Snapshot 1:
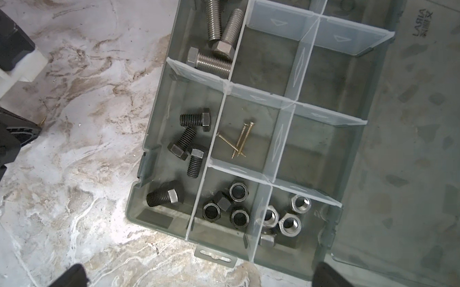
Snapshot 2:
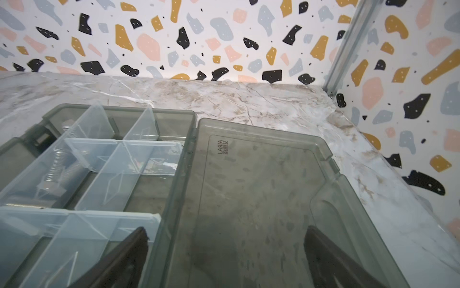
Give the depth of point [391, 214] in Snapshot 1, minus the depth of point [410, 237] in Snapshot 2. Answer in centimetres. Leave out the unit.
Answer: 11.1
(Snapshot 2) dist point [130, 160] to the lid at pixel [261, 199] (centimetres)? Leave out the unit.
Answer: 16.0
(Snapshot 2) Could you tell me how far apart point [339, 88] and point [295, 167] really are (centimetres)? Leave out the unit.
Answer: 35.0
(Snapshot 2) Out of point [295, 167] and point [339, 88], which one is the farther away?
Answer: point [339, 88]
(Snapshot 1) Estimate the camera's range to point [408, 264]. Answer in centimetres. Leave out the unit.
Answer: 28.7
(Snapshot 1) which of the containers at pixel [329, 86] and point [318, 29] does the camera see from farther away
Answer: containers at pixel [329, 86]
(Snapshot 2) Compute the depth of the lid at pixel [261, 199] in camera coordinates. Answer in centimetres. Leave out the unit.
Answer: 19.5
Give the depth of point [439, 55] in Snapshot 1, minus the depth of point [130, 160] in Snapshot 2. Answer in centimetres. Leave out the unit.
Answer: 9.2
